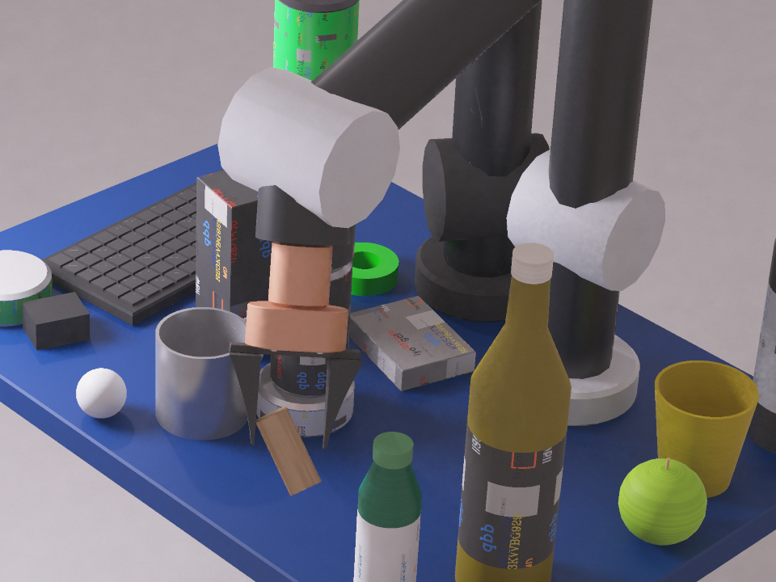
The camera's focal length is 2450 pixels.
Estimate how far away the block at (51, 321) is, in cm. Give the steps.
Actual size ≈ 6.3 cm
Opposite edges: (23, 327), (89, 314)
Apparent size = √((89 - 23)² + (327 - 314)²) = 67 px
Distance = focal length · actual size / apparent size = 2450 · 6.3 / 67 = 230.4 cm
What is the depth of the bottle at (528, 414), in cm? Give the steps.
Actual size ≈ 7.5 cm
Opposite edges: (468, 410), (568, 418)
Apparent size = √((568 - 468)² + (418 - 410)²) = 100 px
Distance = focal length · actual size / apparent size = 2450 · 7.5 / 100 = 183.8 cm
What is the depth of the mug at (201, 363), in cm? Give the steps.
Actual size ≈ 11.5 cm
Opposite edges: (201, 307), (201, 440)
Apparent size = 440 - 307 = 133 px
Distance = focal length · actual size / apparent size = 2450 · 11.5 / 133 = 211.8 cm
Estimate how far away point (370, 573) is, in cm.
186.7
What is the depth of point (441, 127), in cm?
386.7
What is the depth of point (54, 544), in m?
2.922
